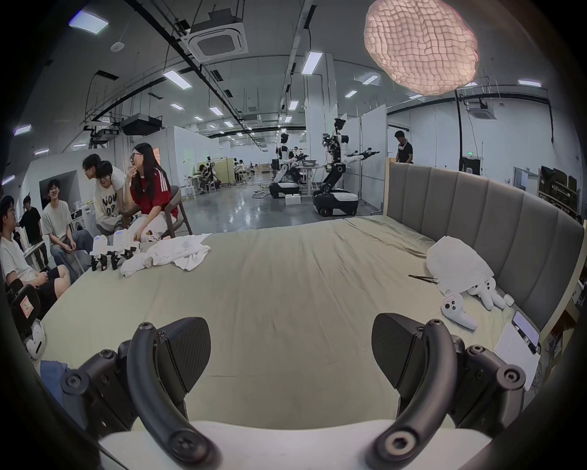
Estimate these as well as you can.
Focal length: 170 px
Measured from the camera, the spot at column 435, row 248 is 50 cm away.
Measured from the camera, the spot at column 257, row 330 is 36 cm away.
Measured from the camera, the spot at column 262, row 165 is 682 cm away.
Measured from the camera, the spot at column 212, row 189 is 629 cm away.
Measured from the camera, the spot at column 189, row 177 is 548 cm away.
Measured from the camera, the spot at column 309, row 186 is 389 cm away.
